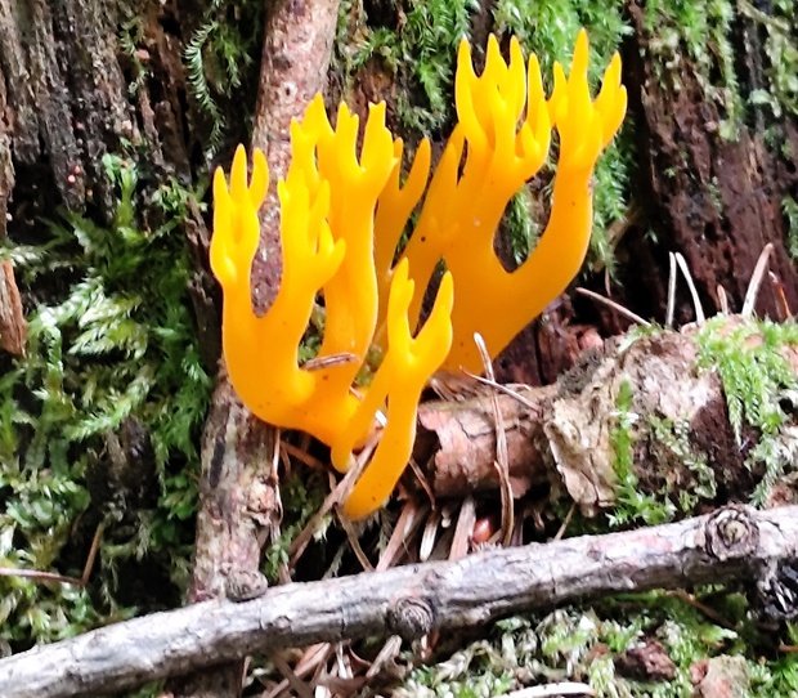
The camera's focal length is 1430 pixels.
the yellow coral fungus at pixel (370, 233) distance from the tree knot at pixel (731, 533): 0.067 meters
longest extent of the yellow coral fungus at pixel (370, 233): 0.075 meters
